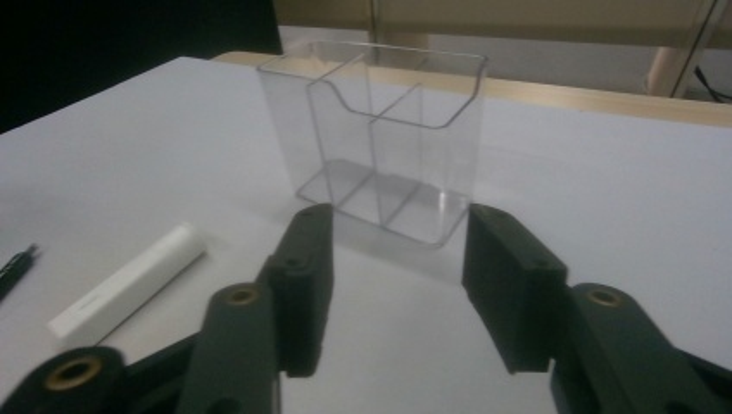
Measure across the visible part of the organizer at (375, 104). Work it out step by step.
Real size: about 12.3 cm
Edge pixels: (357, 215), (374, 45)
Size in pixels = sqrt((374 - 357)^2 + (215 - 45)^2) = 171 px
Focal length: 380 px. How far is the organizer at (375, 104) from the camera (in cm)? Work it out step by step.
Depth = focal length * real size / size in pixels = 380 * 12.3 / 171 = 27.3 cm
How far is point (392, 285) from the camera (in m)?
0.222
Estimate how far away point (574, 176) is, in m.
0.280
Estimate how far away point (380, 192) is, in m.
0.241
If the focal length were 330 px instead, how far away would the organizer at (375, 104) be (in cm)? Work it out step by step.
Depth = focal length * real size / size in pixels = 330 * 12.3 / 171 = 23.7 cm
